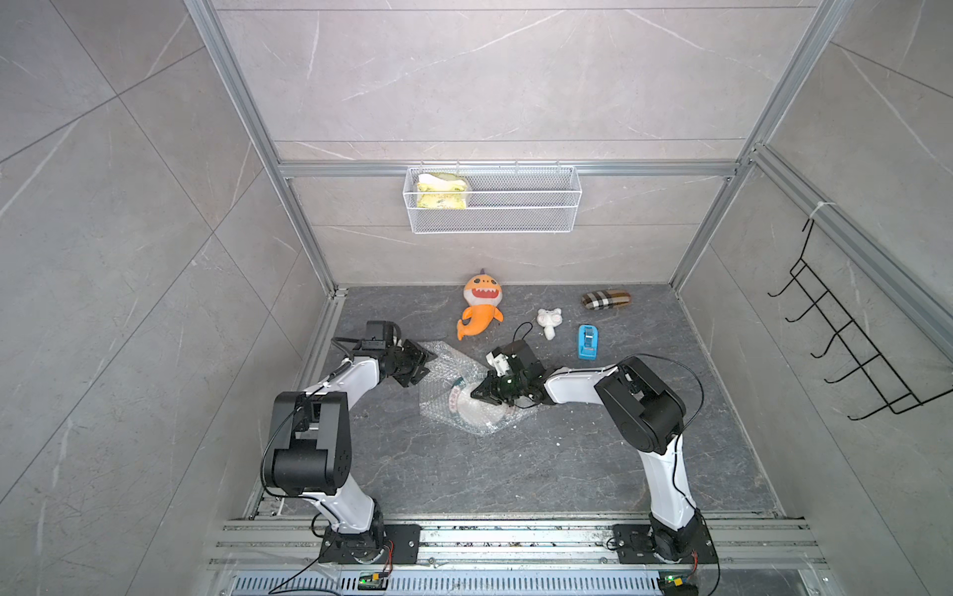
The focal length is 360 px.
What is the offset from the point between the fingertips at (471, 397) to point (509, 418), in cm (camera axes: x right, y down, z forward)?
9.5, 4.3, -4.8
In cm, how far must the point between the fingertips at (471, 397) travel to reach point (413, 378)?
17.8
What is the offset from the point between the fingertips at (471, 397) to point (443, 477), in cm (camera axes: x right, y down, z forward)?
-6.2, 16.2, -11.3
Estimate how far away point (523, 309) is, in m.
1.166
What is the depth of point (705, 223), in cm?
106.1
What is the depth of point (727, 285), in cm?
102.3
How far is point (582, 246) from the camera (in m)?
1.143
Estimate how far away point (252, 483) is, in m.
0.882
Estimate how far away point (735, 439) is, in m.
0.895
